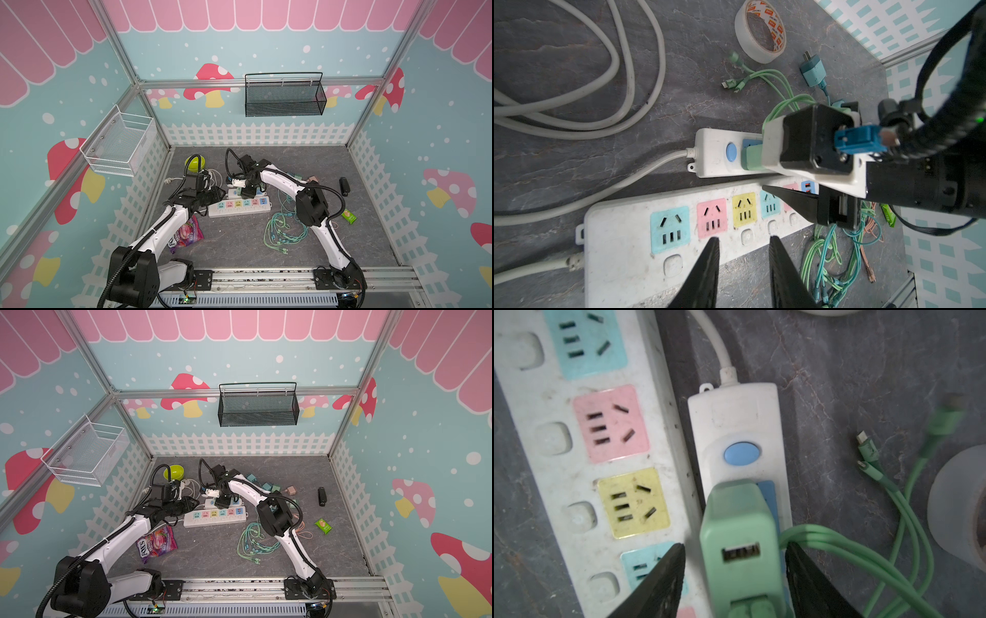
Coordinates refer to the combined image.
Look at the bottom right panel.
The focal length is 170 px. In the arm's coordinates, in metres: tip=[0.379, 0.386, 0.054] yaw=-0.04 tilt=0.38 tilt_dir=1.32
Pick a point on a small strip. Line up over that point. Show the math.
Small strip: at (733, 417)
Spot straight below the gripper: (737, 557)
Offset right in the image: about -0.002 m
Offset up in the image: about 0.072 m
Image right, in the arm's axes = (cos(yaw), sin(yaw)) = (cos(-0.04), sin(-0.04)) = (0.999, -0.040)
Image up, in the arm's axes = (-sin(yaw), cos(yaw)) = (0.040, 0.999)
Move = offset right * image right + offset up * image up = -0.002 * (0.999, -0.040) + 0.072 * (0.040, 0.999) = (0.001, 0.072) m
Goal = tip + move = (0.379, 0.386) + (0.001, 0.072) = (0.380, 0.458) m
Distance to move = sqrt(0.001^2 + 0.072^2) = 0.072 m
Lined up already (within 0.02 m)? 0.072 >= 0.02, so no
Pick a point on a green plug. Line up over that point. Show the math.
Green plug: at (739, 523)
Spot straight below the gripper: (737, 557)
Offset right in the image: about -0.002 m
Offset up in the image: about 0.031 m
Image right, in the arm's axes = (cos(yaw), sin(yaw)) = (cos(-0.04), sin(-0.04)) = (0.999, -0.040)
Image up, in the arm's axes = (-sin(yaw), cos(yaw)) = (0.040, 0.999)
Move = offset right * image right + offset up * image up = -0.002 * (0.999, -0.040) + 0.031 * (0.040, 0.999) = (-0.001, 0.031) m
Goal = tip + move = (0.379, 0.386) + (-0.001, 0.031) = (0.378, 0.417) m
Distance to move = sqrt((-0.001)^2 + 0.031^2) = 0.031 m
Lined up already (within 0.02 m)? 0.031 >= 0.02, so no
